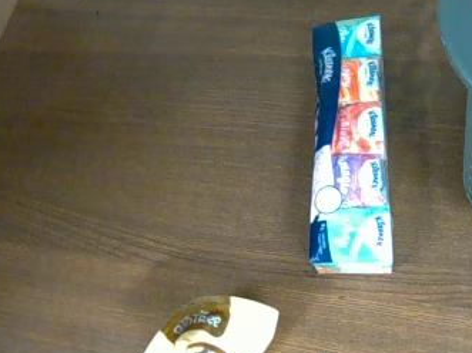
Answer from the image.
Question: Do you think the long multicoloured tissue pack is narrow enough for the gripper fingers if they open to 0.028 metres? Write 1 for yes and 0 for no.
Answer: 0

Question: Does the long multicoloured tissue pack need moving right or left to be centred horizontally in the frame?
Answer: left

